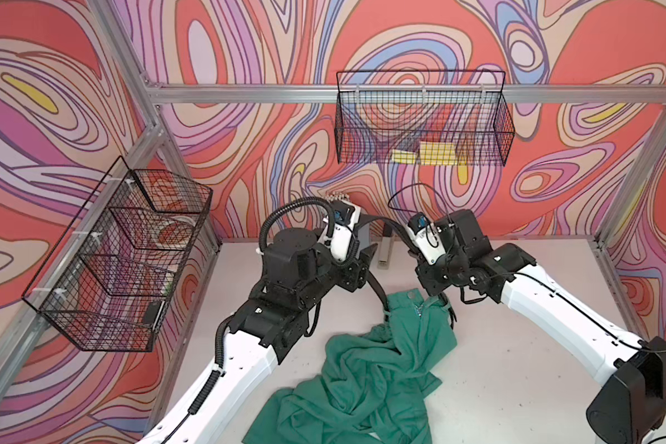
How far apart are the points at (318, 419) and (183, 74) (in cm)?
80.0
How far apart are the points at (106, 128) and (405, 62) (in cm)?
62.7
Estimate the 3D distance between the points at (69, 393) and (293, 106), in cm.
73.3
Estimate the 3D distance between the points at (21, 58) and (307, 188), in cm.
62.1
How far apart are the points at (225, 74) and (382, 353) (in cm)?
70.7
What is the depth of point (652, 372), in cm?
48.7
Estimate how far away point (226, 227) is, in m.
1.230
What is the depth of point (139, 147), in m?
0.887
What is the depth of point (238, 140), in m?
1.022
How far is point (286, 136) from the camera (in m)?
1.020
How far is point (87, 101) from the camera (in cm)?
75.5
